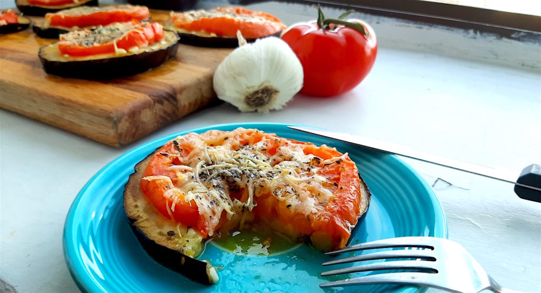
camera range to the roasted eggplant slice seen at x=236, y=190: 12 in.
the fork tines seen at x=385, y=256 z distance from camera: 11 in.
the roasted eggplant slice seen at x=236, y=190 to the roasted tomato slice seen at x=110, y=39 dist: 7 in.
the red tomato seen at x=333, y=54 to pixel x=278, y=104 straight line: 2 in.
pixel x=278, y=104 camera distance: 17 in.
